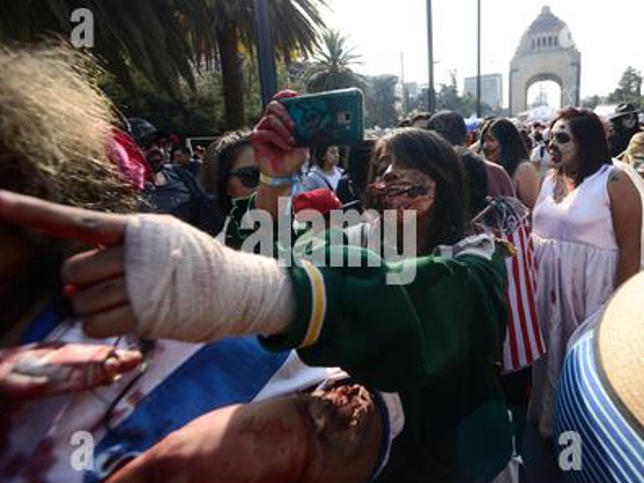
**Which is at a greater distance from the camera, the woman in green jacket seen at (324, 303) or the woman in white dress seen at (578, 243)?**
the woman in white dress

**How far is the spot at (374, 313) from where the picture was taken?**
1032 mm

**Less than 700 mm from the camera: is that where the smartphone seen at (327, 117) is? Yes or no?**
no

